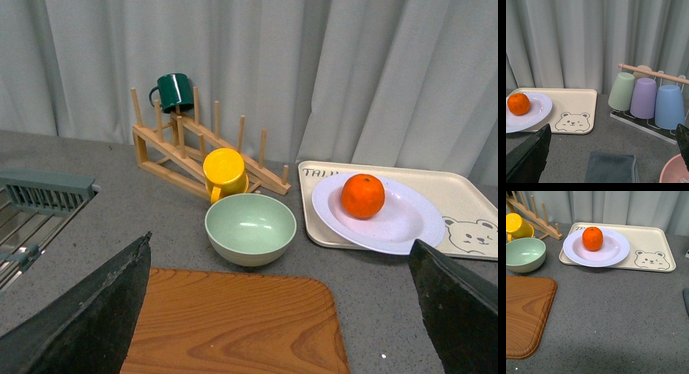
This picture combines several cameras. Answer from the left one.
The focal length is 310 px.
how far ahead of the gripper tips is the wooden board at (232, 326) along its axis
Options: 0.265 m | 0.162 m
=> 0.162 m
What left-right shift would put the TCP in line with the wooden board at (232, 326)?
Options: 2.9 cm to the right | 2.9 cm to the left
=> 2.9 cm to the left
